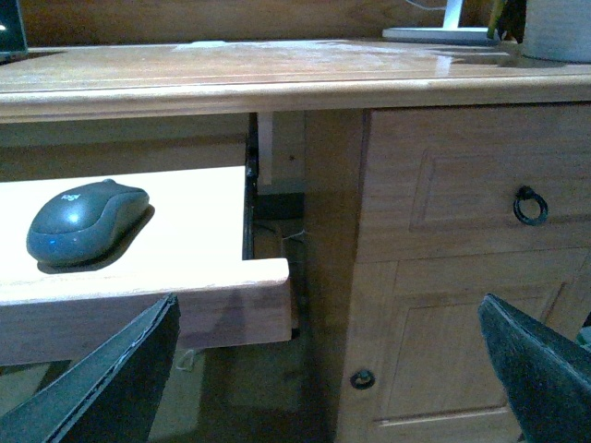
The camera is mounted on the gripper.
1. From this vantage point, how far off is the surface at (527, 386)?
84 millimeters
2. Is the surface at (524, 252) further back in the scene than the surface at (520, 161)?
Yes
3. Give me the depth of the surface at (515, 370).
87 millimeters
4. the surface at (440, 414) vs the surface at (57, 216), which is further away
The surface at (440, 414)
5. Is the surface at (131, 213) less than 500 millimeters away from where the picture was taken?
Yes
6. Work out how far the surface at (524, 252) is from the surface at (440, 414).
364 millimeters
